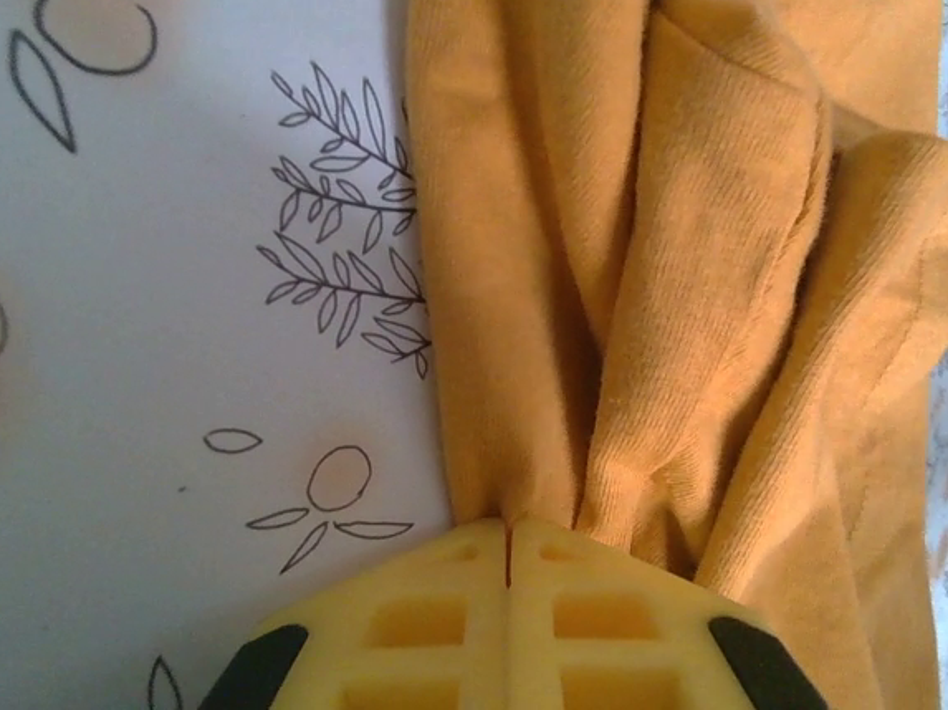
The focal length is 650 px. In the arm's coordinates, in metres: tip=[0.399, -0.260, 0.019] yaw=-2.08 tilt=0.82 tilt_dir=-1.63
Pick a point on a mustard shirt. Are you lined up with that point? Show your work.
Mustard shirt: at (703, 247)
Spot straight below the gripper: (490, 542)
Offset right in the picture ≈ 0.007 m
Offset up in the picture ≈ 0.044 m
Picture right, in the arm's axes = (cos(yaw), sin(yaw)) = (cos(-2.08), sin(-2.08)) = (-0.487, -0.873)
Picture up, in the arm's axes = (-sin(yaw), cos(yaw)) = (0.873, -0.487)
Move = offset right × picture right + offset up × picture up = 0.007 × (-0.487, -0.873) + 0.044 × (0.873, -0.487) = (0.035, -0.028) m
Target = tip + move = (0.399, -0.260) + (0.035, -0.028) = (0.434, -0.288) m
Length of the move = √(0.035² + (-0.028)²) = 0.045 m
Lined up (within 0.02 m)? 0.045 ≥ 0.02, so no
